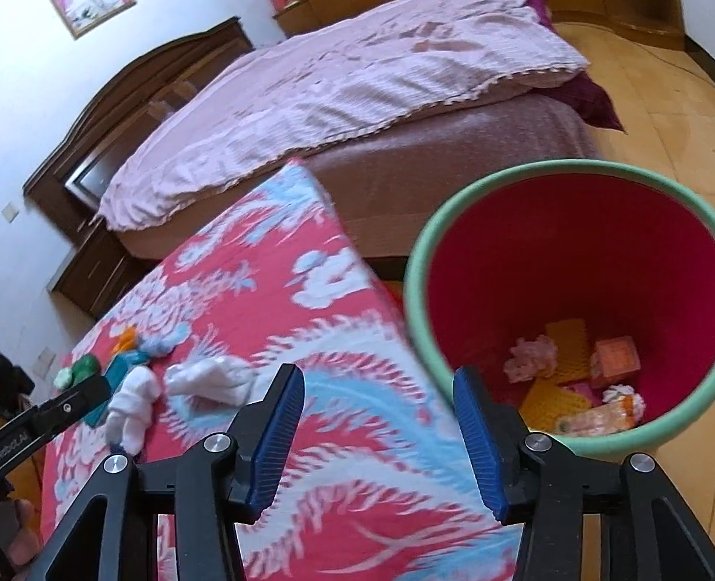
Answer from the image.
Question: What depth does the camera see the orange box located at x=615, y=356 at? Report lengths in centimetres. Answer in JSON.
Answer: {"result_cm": 32}

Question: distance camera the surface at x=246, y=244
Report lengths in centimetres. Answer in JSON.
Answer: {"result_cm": 38}

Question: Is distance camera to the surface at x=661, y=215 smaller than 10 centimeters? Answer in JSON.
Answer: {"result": false}

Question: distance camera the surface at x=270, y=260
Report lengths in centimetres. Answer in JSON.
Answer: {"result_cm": 34}

